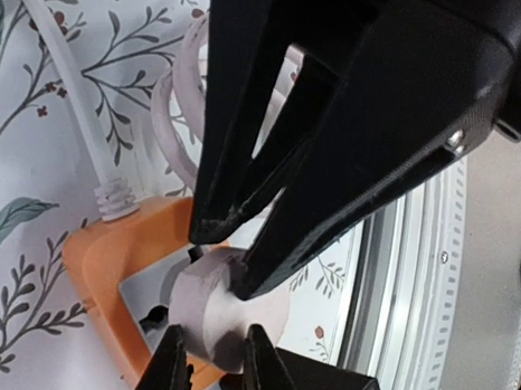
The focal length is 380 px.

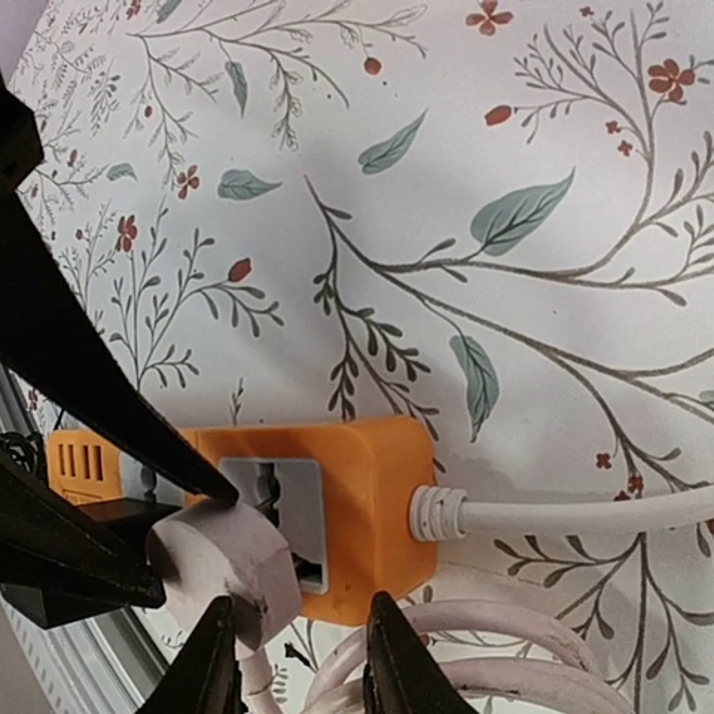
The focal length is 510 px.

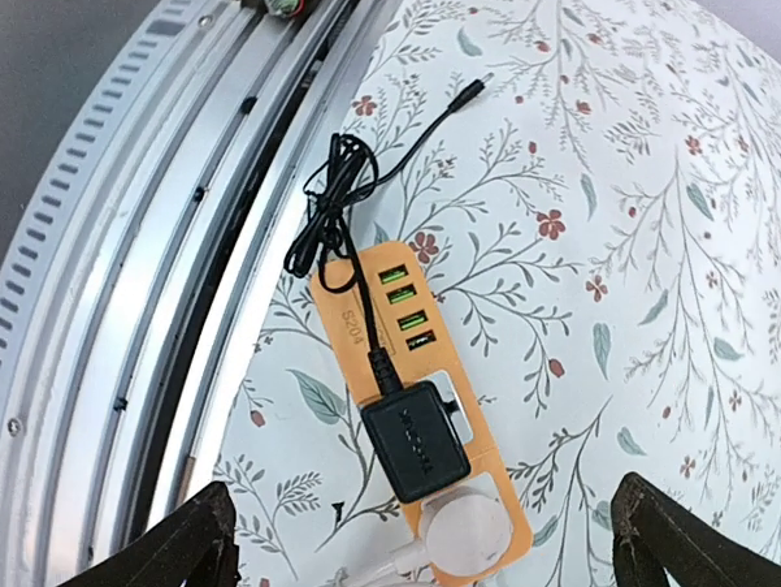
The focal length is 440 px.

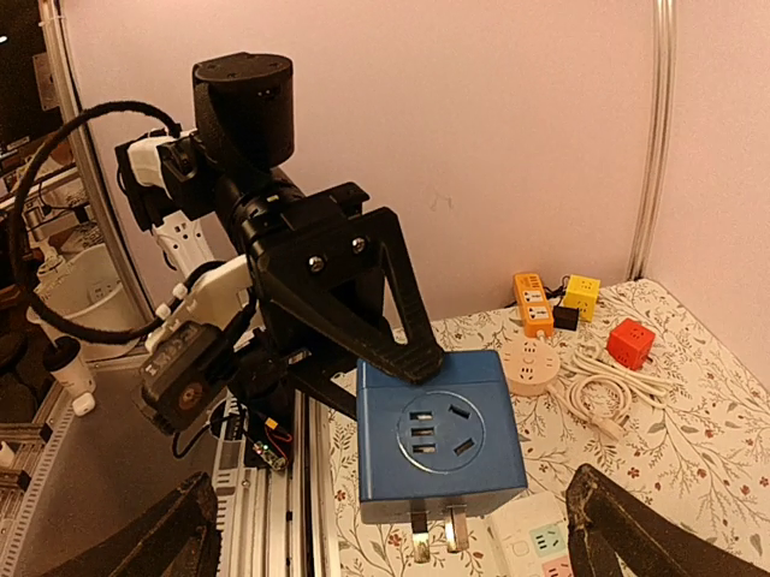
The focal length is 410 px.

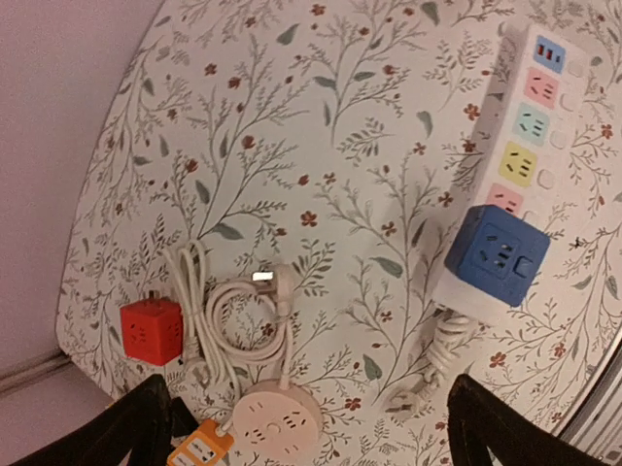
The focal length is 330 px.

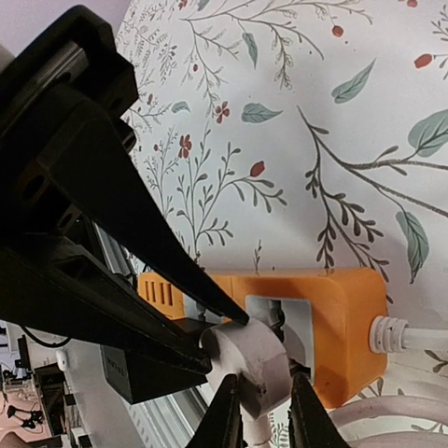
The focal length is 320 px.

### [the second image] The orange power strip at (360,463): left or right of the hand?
Right.

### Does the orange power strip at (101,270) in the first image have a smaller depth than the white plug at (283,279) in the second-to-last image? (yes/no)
Yes.

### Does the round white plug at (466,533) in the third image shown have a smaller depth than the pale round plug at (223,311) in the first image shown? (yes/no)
No.

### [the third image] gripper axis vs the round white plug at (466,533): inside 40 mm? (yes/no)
No.

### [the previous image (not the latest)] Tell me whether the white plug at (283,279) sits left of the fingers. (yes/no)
Yes.

